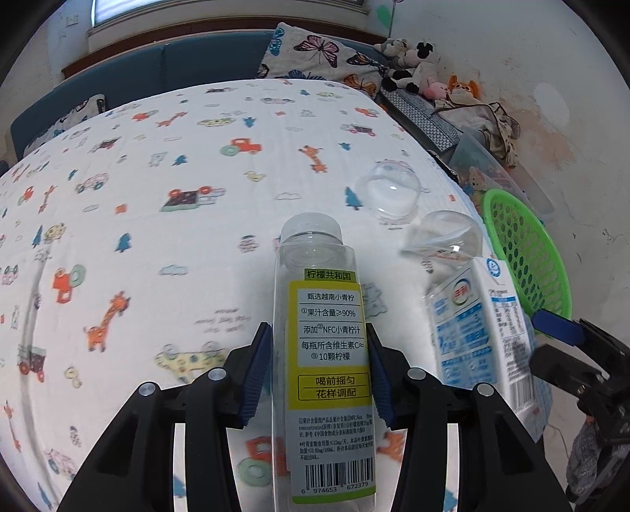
- closest between point (193, 259) and point (364, 463): Point (364, 463).
- point (427, 406) z-depth: 60 mm.
- point (193, 259) distance from point (243, 66): 1110 mm.
- point (243, 66) z distance from camera: 771 mm.
